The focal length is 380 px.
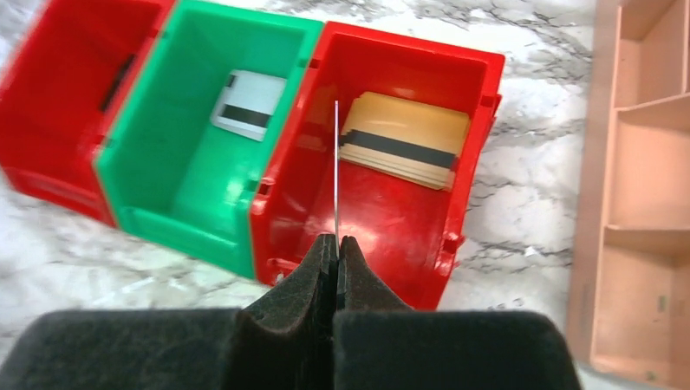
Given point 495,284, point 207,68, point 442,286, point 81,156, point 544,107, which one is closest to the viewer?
point 442,286

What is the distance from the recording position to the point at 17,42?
16.47 inches

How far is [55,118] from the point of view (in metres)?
0.33

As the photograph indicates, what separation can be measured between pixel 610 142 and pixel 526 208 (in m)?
0.07

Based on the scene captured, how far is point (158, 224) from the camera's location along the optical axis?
0.903 ft

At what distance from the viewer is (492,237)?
271 millimetres

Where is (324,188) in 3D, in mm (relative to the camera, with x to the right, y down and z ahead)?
(-16, -5, 299)

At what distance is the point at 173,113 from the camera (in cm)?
29.7

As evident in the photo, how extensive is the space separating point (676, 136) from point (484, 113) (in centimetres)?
14.0

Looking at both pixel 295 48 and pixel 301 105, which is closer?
pixel 301 105

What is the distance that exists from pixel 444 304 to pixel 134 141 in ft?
0.81

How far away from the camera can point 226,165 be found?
0.33m

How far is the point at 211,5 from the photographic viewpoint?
280 millimetres

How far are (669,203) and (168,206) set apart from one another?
1.200 feet

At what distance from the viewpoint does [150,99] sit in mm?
273

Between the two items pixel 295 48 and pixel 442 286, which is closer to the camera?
pixel 442 286

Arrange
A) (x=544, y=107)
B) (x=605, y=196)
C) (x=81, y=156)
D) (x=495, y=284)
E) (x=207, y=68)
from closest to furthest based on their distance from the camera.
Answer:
(x=605, y=196), (x=495, y=284), (x=544, y=107), (x=207, y=68), (x=81, y=156)

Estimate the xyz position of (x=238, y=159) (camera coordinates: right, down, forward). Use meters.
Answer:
(-0.091, -0.030, 0.325)

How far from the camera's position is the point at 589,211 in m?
0.24

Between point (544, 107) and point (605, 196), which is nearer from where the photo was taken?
point (605, 196)

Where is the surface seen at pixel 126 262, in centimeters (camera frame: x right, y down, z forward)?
(-18.5, 5.7, 32.0)

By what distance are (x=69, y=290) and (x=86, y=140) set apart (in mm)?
139

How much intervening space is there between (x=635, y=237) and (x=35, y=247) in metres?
0.47
